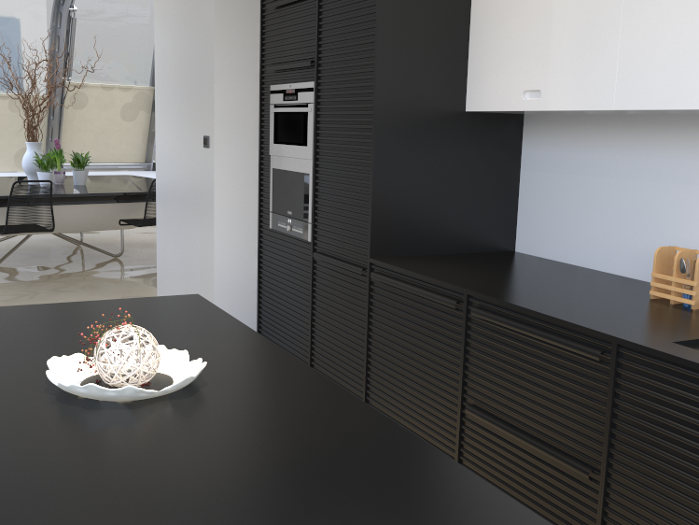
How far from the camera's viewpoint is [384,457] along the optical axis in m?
1.46

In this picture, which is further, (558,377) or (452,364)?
(452,364)

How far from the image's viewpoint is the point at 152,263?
27.8 feet

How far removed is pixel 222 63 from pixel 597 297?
2.69 meters

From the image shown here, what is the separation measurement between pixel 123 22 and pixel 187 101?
21.5ft

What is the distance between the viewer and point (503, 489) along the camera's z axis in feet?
9.62

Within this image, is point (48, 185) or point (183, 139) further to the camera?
point (48, 185)

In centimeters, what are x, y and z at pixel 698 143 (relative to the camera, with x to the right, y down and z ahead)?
(130, -44, 310)

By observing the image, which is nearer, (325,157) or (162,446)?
(162,446)

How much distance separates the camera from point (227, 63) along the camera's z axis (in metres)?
4.73

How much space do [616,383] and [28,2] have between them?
32.2 feet

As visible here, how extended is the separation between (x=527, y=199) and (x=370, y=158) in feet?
2.73

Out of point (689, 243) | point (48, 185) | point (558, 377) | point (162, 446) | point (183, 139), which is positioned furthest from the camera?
point (48, 185)

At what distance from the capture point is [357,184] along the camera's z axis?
3823 mm

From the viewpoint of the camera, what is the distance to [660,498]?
2.28 meters

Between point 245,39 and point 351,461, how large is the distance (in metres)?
3.75

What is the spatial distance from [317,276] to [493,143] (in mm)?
1106

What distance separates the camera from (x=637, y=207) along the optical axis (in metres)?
3.38

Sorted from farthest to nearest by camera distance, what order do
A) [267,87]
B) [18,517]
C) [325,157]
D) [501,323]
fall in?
[267,87], [325,157], [501,323], [18,517]

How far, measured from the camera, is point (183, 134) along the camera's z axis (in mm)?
5382

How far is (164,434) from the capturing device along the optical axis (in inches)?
60.5

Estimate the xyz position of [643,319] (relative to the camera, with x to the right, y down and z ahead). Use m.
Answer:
(0.94, 0.18, 2.64)

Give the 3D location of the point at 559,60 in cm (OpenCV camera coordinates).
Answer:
(82, -79, 325)
